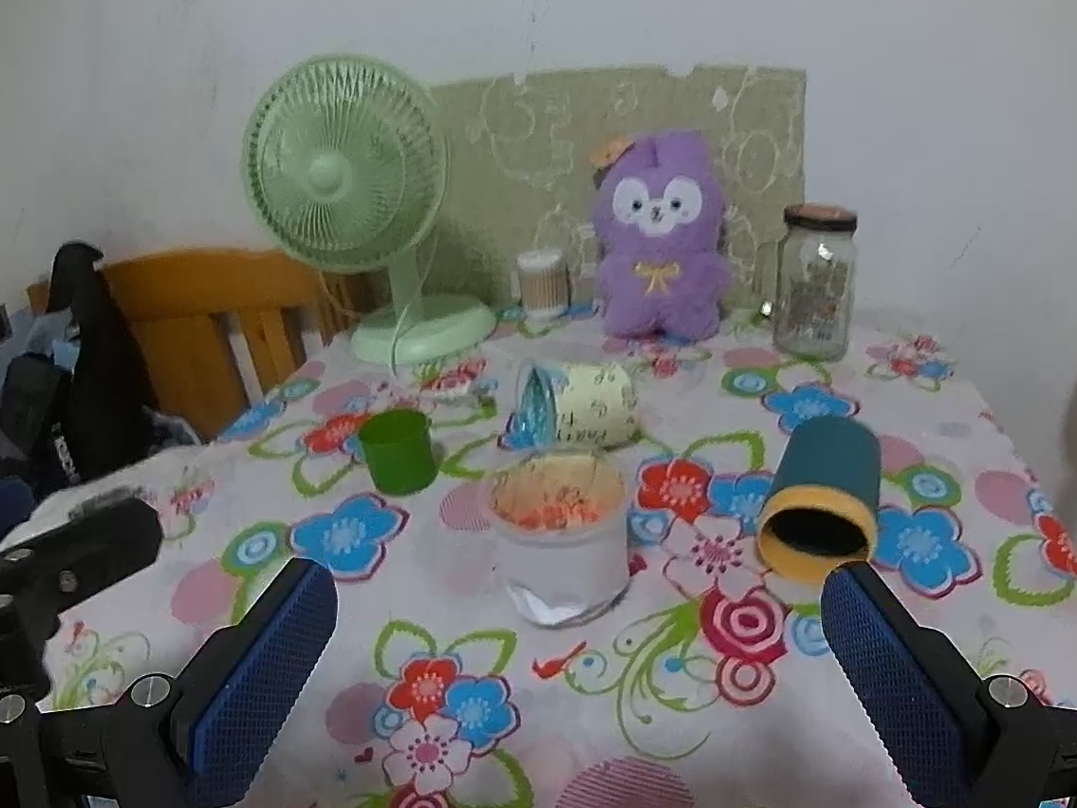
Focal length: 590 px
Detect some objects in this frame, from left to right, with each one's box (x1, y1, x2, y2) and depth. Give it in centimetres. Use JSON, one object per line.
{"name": "wooden chair", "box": [102, 249, 362, 439], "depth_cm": 80.9}
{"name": "green desk fan", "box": [242, 55, 496, 366], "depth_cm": 46.6}
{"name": "small green cup", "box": [358, 408, 437, 497], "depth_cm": 38.5}
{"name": "toothpick container", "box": [515, 249, 569, 322], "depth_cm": 66.5}
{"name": "purple plush toy", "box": [593, 132, 731, 341], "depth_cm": 57.0}
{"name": "teal and yellow cup", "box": [756, 416, 881, 586], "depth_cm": 34.1}
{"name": "glass jar", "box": [772, 203, 858, 359], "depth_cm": 51.9}

